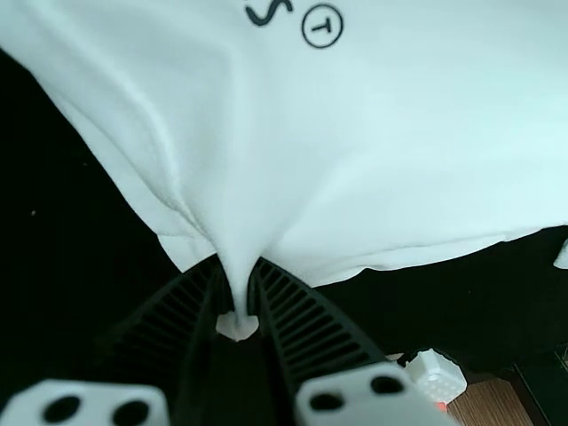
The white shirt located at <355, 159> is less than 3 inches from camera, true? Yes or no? no
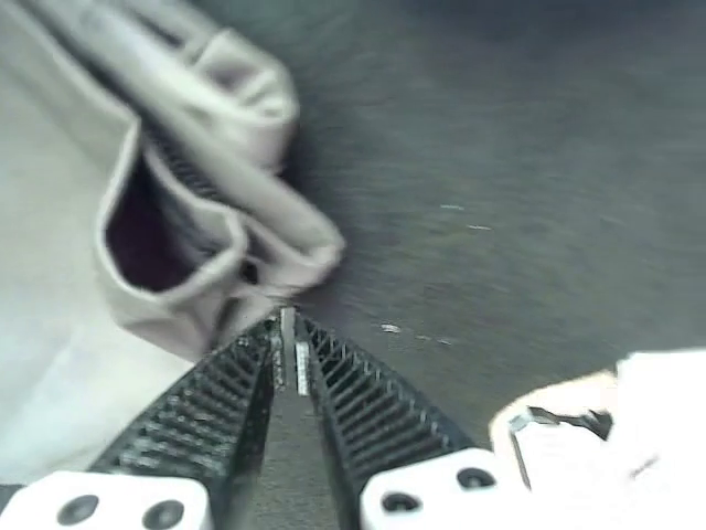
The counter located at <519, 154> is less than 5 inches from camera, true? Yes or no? no
